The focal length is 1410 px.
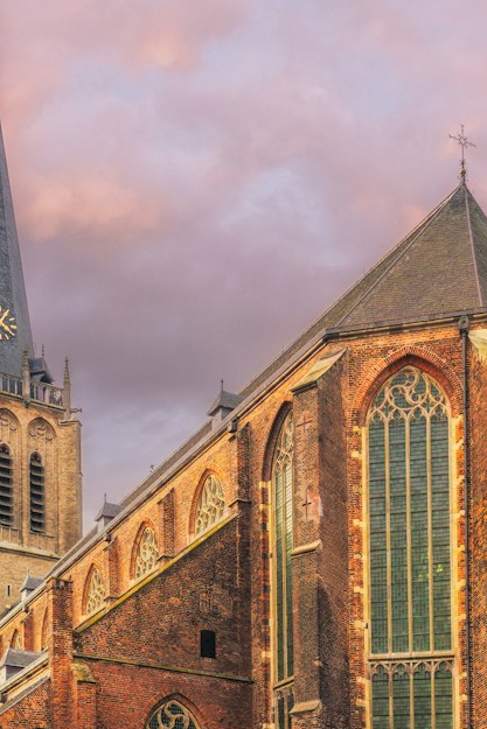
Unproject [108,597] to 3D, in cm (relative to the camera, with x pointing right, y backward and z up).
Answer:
(-487, -5098, -842)

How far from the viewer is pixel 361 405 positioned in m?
34.7

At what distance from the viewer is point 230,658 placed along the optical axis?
121 feet

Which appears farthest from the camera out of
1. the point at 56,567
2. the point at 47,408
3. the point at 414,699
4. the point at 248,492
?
the point at 47,408

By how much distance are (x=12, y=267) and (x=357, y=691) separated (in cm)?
5149

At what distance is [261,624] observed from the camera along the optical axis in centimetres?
3702

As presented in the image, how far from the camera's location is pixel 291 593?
35874mm

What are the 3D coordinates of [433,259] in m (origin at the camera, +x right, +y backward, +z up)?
(5.05, -37.56, 2.77)

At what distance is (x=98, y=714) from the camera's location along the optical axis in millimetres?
34165

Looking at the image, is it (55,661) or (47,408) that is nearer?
(55,661)

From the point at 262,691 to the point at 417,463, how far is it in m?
7.57

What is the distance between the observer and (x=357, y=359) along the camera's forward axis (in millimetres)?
35003

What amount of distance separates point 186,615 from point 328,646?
5.43 metres

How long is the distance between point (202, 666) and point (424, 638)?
6.57 m

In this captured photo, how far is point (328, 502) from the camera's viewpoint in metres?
33.3

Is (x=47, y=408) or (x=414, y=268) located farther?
(x=47, y=408)

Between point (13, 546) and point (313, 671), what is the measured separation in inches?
1775

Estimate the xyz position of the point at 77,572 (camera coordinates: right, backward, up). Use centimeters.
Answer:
(-655, -5628, -825)

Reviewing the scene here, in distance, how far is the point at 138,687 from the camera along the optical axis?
115 ft

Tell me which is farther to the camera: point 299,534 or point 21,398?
point 21,398

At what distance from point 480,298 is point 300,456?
5922 mm

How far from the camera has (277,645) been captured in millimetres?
36372

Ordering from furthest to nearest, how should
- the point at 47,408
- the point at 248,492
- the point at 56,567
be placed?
the point at 47,408, the point at 56,567, the point at 248,492
